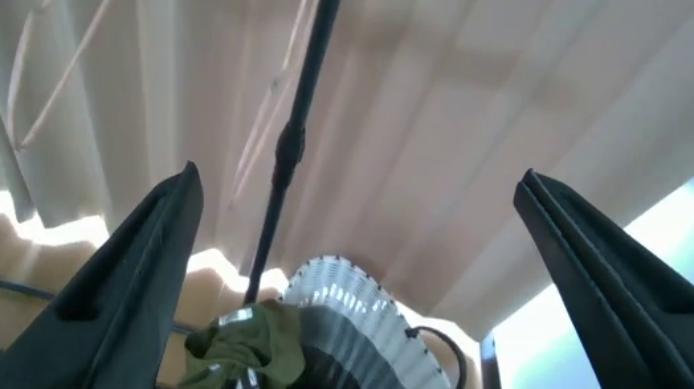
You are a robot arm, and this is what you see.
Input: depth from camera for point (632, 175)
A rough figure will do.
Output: roughly 0.80 m
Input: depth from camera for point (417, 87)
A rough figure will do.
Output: roughly 0.81 m
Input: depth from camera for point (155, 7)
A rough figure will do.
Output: roughly 0.68 m
